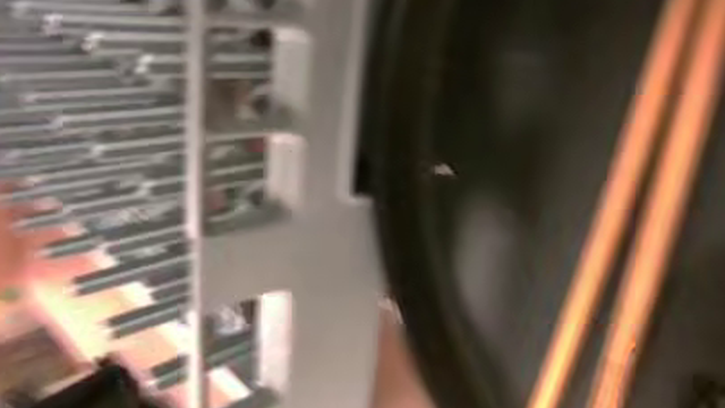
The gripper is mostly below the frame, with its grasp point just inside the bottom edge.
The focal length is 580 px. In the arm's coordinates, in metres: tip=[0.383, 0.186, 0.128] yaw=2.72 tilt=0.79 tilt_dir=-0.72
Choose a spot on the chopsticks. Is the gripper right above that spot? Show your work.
Chopsticks: pixel (659, 210)
Where the gripper would land: (685, 232)
Gap right in the picture ≈ -0.008 m
Gap up in the picture ≈ 0.007 m
Picture right, in the arm's axes = (cos(yaw), sin(yaw)) = (cos(2.72), sin(2.72)) = (-0.912, 0.409)
Picture up, in the arm's axes = (-sin(yaw), cos(yaw)) = (-0.409, -0.912)
Move = gap right × picture right + gap up × picture up = -0.008 × (-0.912, 0.409) + 0.007 × (-0.409, -0.912) = (0.004, -0.010) m
Goal = tip + move = (0.383, 0.186) + (0.004, -0.010) = (0.387, 0.176) m
Distance to move = √(0.004² + (-0.010)²) = 0.011 m
Lined up (within 0.02 m)? 0.011 < 0.02, so yes
